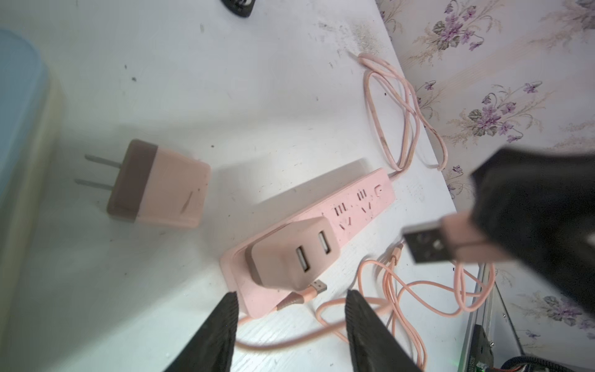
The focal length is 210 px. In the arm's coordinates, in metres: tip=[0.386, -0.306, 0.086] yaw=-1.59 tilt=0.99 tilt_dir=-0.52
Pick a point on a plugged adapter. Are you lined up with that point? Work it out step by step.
Plugged adapter: at (288, 259)
Spot straight below the gripper: (248, 291)
Offset right in the picture ≈ 0.000 m
Offset up in the picture ≈ 0.017 m
Picture right, in the arm's axes = (cos(yaw), sin(yaw)) = (cos(-1.59), sin(-1.59)) = (-0.019, -1.000)
Picture up, in the arm's axes = (-sin(yaw), cos(yaw)) = (1.000, -0.019)
Move = offset right * picture right + offset up * picture up = 0.000 * (-0.019, -1.000) + 0.017 * (1.000, -0.019) = (0.017, 0.000) m
New position = tip + move = (0.386, -0.306) + (0.017, 0.000) = (0.403, -0.306) m
Distance to move = sqrt(0.017^2 + 0.000^2) = 0.017 m
Lined up (within 0.02 m)? 0.017 < 0.02, so yes
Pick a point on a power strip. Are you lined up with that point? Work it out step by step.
Power strip: at (358, 202)
Spot straight below the gripper: (248, 291)
Offset right in the picture ≈ 0.121 m
Offset up in the picture ≈ 0.073 m
Picture right, in the arm's axes = (cos(yaw), sin(yaw)) = (cos(-1.59), sin(-1.59)) = (-0.019, -1.000)
Picture up, in the arm's axes = (-sin(yaw), cos(yaw)) = (1.000, -0.019)
Move = offset right * picture right + offset up * picture up = 0.121 * (-0.019, -1.000) + 0.073 * (1.000, -0.019) = (0.071, -0.122) m
New position = tip + move = (0.386, -0.306) + (0.071, -0.122) = (0.457, -0.428) m
Distance to move = sqrt(0.071^2 + (-0.122)^2) = 0.141 m
Lined up (within 0.02 m)? 0.141 >= 0.02, so no
